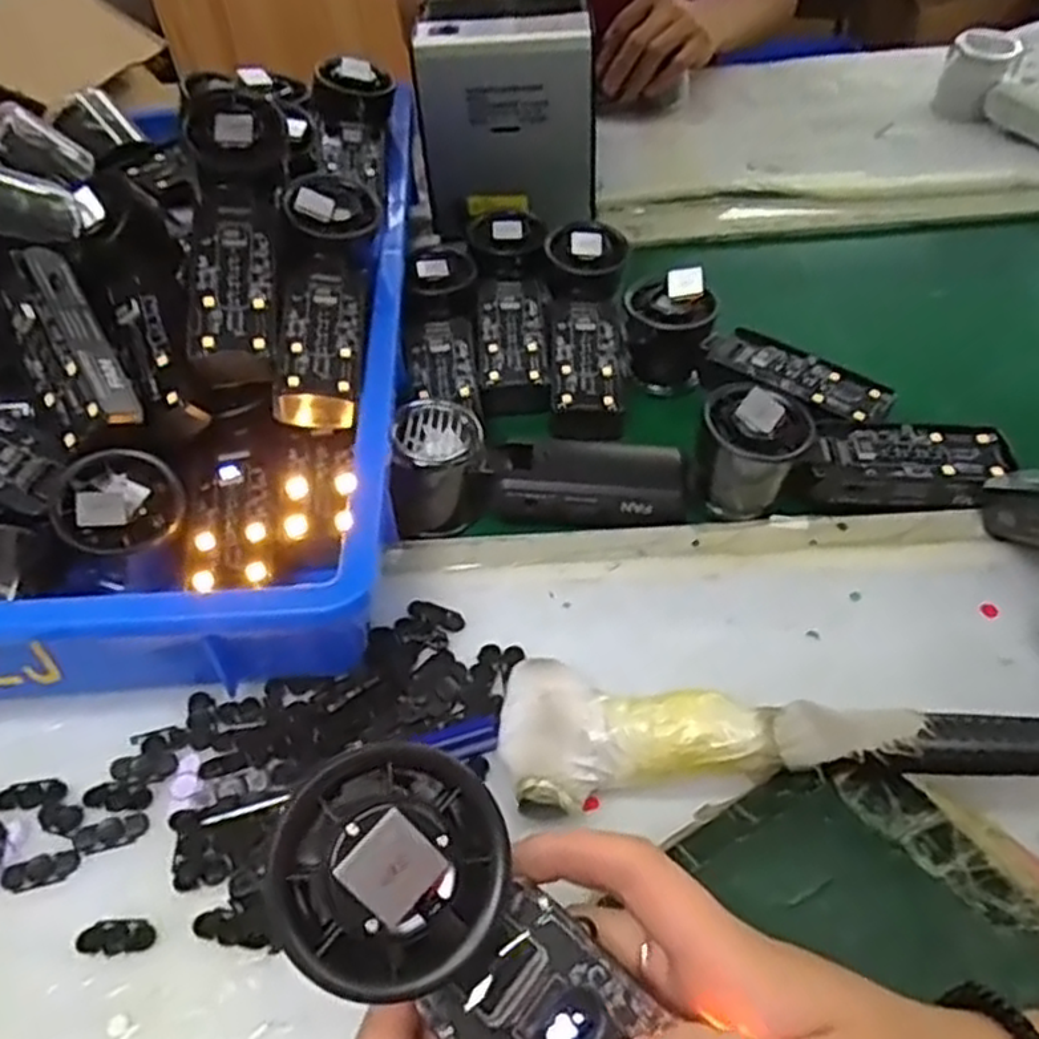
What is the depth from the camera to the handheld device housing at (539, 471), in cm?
47.8
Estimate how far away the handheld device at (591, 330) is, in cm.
56.6
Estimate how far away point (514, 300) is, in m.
0.567
